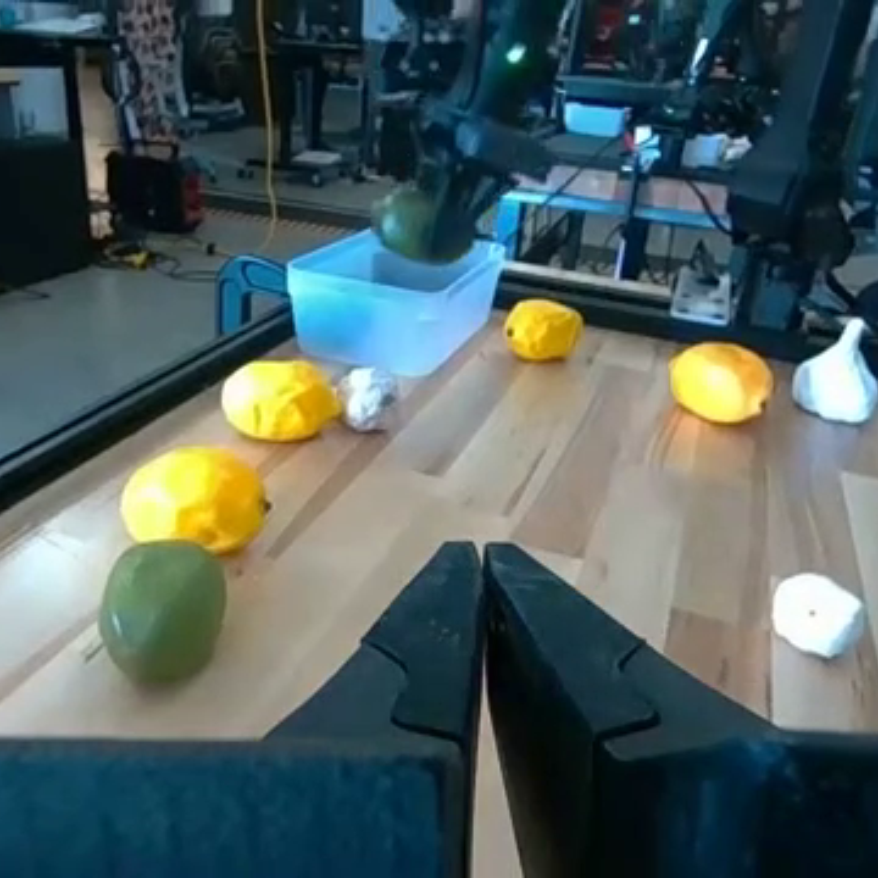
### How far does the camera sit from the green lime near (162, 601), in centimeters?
The depth is 28.7cm.

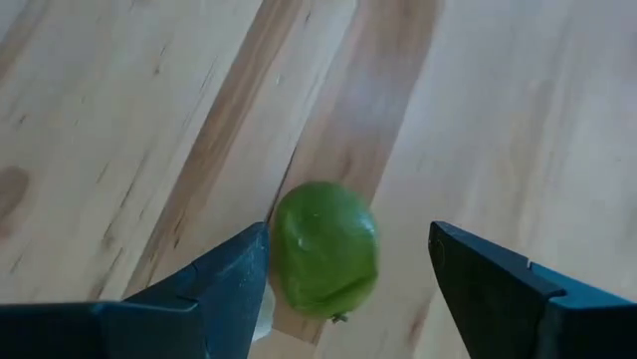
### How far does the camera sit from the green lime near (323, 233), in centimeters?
The depth is 11.5cm.

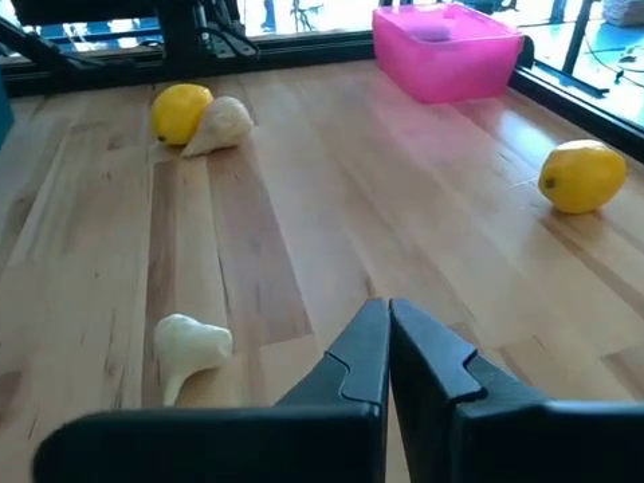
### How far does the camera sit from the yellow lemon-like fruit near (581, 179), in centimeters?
The depth is 29.4cm.

